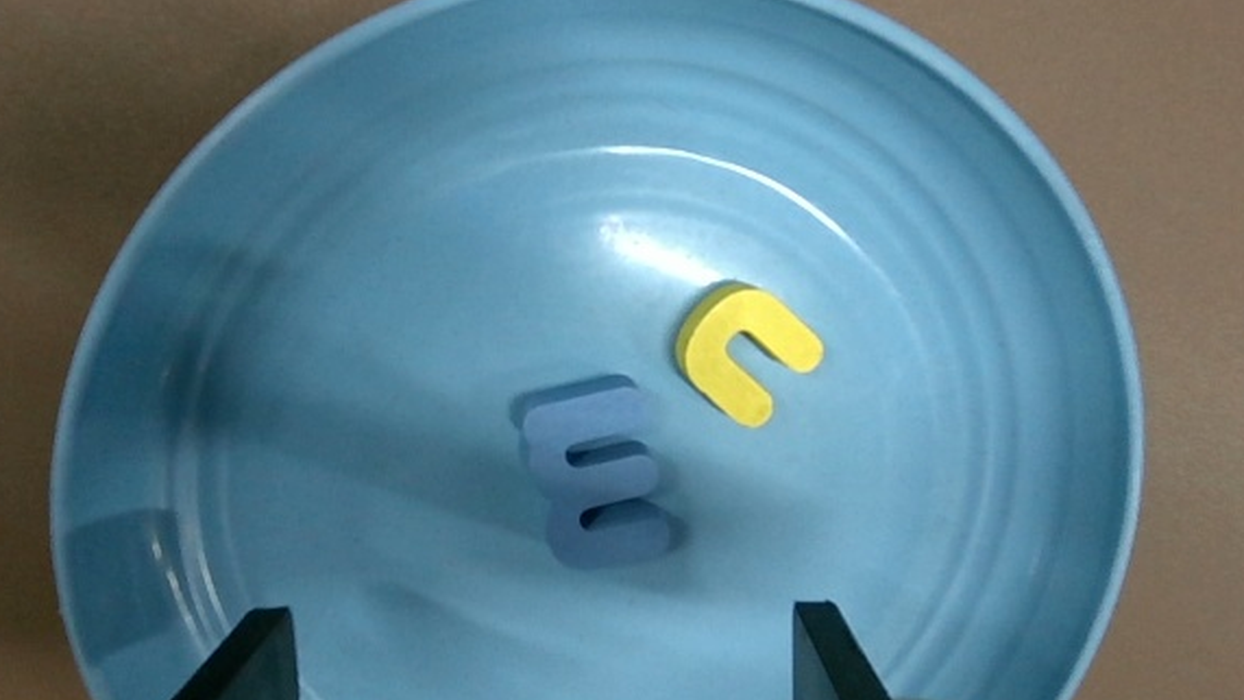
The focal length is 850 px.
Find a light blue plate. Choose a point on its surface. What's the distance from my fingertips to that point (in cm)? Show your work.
Where the fingertips would meet: at (546, 616), depth ~ 16.4 cm
Light blue plate: at (295, 216), depth ~ 14.6 cm
Ahead = object depth - fingertip depth = 14.6 - 16.4 = -1.8 cm
Right of the fingertips ~ -4.2 cm
Down from the fingertips ~ -7.6 cm
Straight-line distance = sqrt(ahead**2 + right**2 + down**2) = sqrt((-1.8)**2 + (-4.2)**2 + (-7.6)**2) = 8.9 cm
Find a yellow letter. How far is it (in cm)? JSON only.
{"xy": [713, 347], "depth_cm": 15.9}
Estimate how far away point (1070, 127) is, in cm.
17.2
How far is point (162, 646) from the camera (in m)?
0.154
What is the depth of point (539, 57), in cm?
14.3
